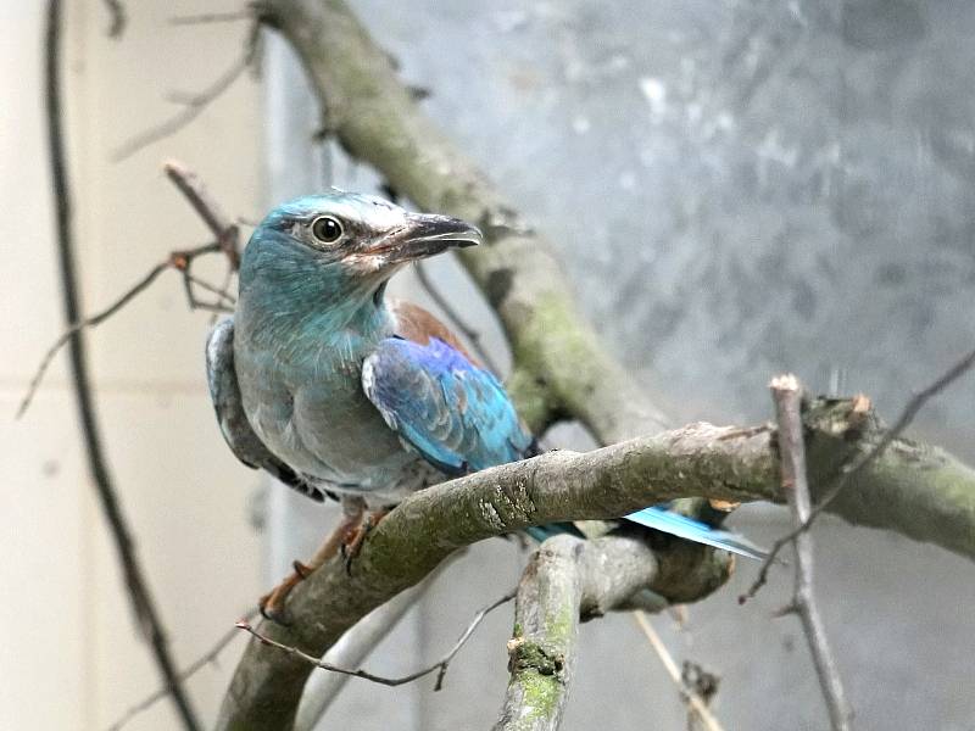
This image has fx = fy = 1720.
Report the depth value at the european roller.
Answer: It's roughly 719 mm from the lens.
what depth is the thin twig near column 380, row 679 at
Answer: About 574 mm.
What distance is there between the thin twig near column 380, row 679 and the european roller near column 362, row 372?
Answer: Estimated: 177 mm.
